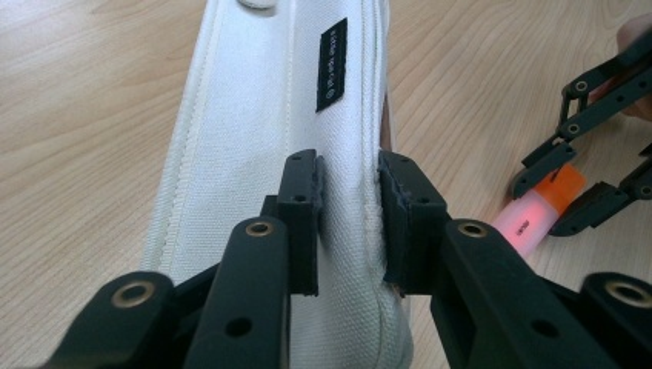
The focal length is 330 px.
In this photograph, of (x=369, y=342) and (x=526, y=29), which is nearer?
(x=369, y=342)

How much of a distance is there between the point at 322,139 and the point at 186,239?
0.075 metres

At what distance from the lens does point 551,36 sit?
302 mm

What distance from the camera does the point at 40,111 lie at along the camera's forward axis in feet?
0.543

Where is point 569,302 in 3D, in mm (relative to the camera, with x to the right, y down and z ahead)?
(47, 23, 63)

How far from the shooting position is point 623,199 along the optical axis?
0.575ft

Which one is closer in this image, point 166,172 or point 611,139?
point 166,172

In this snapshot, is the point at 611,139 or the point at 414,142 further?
the point at 611,139

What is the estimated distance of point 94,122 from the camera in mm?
169

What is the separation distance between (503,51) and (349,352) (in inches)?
10.98

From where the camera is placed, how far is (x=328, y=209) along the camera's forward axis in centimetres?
10.4

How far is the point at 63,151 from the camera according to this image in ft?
0.523

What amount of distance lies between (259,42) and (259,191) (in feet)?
0.311

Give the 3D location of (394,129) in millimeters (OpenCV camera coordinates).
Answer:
(42, -34, 208)

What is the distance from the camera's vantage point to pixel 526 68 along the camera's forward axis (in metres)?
0.271

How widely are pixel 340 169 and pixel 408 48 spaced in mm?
182

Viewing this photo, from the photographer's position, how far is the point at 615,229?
0.709ft

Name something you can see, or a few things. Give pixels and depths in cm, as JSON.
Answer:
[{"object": "highlighter", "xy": [538, 211], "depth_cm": 18.7}]
